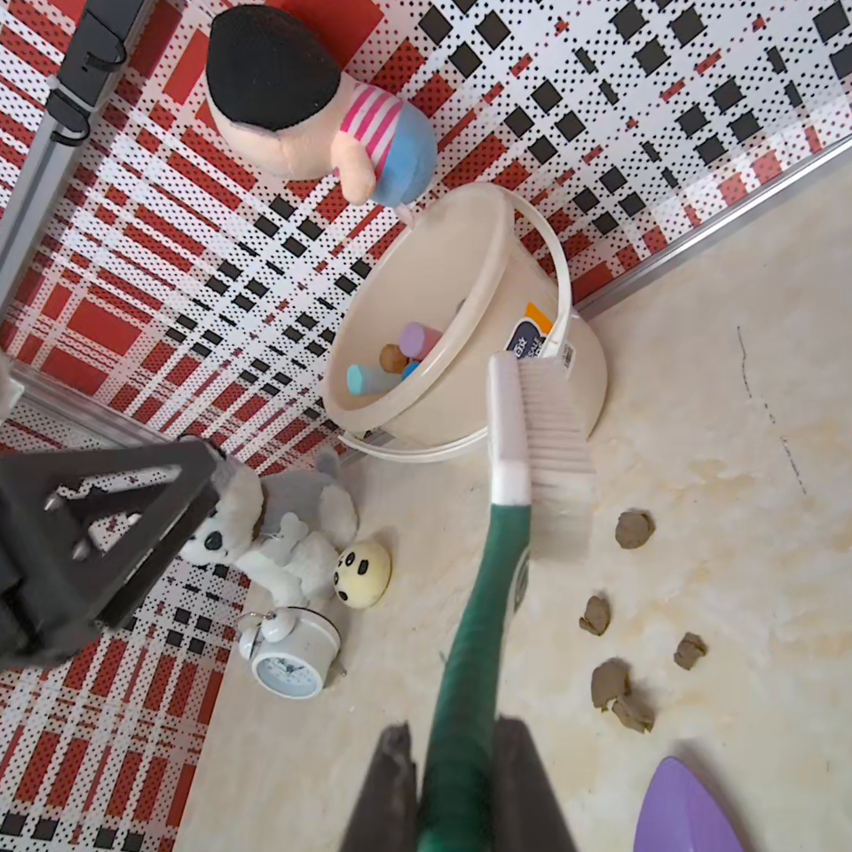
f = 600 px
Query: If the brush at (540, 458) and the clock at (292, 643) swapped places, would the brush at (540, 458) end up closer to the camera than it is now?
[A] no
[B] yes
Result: A
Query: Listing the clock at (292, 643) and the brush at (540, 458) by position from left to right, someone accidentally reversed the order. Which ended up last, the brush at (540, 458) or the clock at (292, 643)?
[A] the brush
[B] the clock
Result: B
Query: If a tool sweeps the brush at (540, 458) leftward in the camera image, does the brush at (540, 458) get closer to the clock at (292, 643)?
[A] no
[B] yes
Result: B
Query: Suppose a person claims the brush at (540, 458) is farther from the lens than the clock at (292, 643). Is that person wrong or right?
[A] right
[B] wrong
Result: B
